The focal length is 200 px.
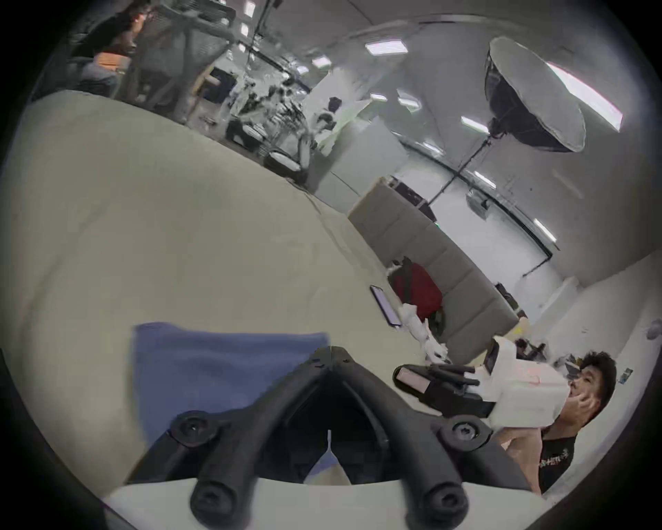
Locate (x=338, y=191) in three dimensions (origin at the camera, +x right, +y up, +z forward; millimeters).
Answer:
(114, 1261, 3191)

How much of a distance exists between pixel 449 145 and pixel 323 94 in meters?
5.315

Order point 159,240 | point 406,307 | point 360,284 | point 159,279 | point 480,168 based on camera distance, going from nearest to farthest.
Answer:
point 159,279 → point 159,240 → point 360,284 → point 406,307 → point 480,168

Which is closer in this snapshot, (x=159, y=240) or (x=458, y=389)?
(x=458, y=389)

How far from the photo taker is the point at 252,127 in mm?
2755

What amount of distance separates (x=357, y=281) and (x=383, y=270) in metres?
0.365

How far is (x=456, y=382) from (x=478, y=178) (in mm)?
7751

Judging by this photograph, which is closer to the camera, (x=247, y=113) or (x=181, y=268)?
(x=181, y=268)

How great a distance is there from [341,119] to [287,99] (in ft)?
3.543

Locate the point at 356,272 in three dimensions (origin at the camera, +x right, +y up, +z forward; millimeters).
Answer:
(84, -24, 664)

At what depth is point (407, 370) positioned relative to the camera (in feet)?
0.682

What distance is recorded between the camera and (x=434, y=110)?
486.4cm

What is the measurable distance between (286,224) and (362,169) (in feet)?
9.651

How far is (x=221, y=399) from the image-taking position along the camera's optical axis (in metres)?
0.138

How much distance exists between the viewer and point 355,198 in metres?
3.356

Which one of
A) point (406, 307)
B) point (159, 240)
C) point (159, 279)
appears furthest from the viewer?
point (406, 307)

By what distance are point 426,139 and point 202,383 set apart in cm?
908.9

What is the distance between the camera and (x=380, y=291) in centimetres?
67.7

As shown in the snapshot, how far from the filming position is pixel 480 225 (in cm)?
511.3

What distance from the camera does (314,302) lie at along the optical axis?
15.13 inches

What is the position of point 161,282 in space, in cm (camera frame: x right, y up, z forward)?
(-20.5, -2.0, 17.9)

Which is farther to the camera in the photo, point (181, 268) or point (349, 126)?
point (349, 126)

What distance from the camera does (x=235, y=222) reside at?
38.1 cm
